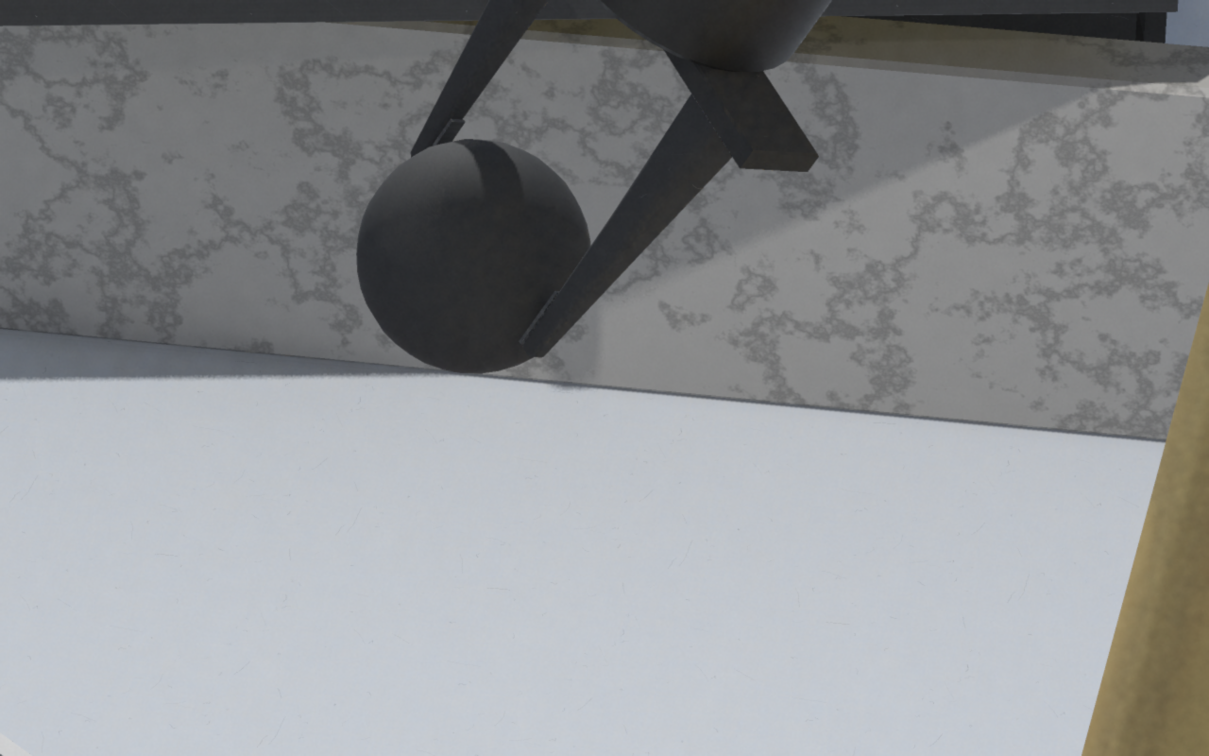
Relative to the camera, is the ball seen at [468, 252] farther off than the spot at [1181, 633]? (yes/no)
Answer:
yes
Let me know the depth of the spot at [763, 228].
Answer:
approx. 307 cm
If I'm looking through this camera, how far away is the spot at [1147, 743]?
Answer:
approx. 107 cm
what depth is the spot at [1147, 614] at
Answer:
approx. 106 cm
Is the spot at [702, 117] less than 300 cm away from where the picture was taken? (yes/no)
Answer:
yes
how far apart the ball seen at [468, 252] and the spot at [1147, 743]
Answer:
approx. 24 cm
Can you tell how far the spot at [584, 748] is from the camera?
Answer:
approx. 288 cm
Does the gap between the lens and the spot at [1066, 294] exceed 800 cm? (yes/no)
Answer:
no
